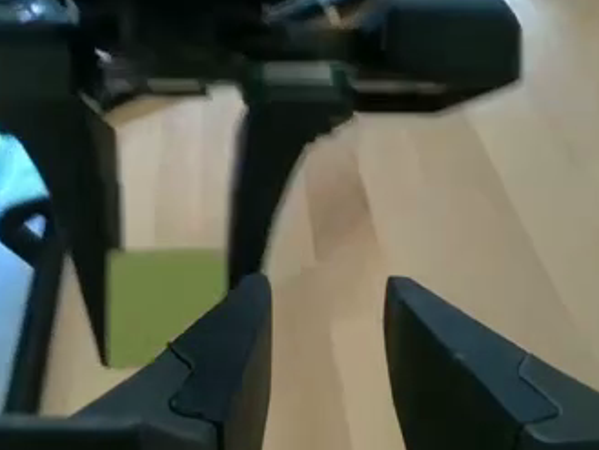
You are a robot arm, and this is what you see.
Q: Farther one, the block at <159, 297> or pixel <579, 228>?
A: pixel <579, 228>
Q: What's the distance from my viewpoint to pixel <321, 31>? In centimeters, please.
A: 16.9 cm
Q: How much is the distance from the block at <159, 297> to pixel <321, 31>? In centimeters, please.
A: 8.8 cm
Q: What's the z-distance of pixel <208, 276> from the camera? In centimeters, please.
A: 16.0 cm
Q: Quick one: depth of pixel <306, 246>? In centimeters, please.
A: 44.6 cm
Q: Between pixel <330, 0> and pixel <426, 228>, what's closest to the camera?
A: pixel <426, 228>
Q: distance from camera to pixel <223, 345>? In centimeters, please.
A: 7.6 cm
